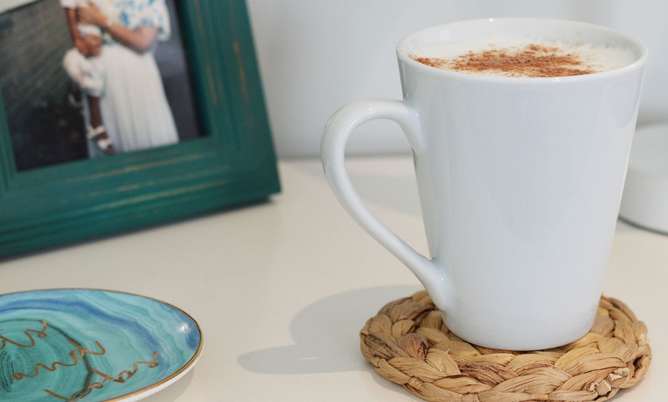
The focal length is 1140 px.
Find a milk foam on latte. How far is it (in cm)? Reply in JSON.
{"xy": [524, 57], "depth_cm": 42.4}
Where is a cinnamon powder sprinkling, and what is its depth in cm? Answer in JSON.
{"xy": [514, 62], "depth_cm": 41.7}
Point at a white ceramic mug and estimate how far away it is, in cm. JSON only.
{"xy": [507, 182], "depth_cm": 38.9}
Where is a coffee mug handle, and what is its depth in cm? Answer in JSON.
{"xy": [351, 196], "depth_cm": 40.5}
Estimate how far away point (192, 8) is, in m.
0.56
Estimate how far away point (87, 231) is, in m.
0.55
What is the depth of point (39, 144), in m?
0.53
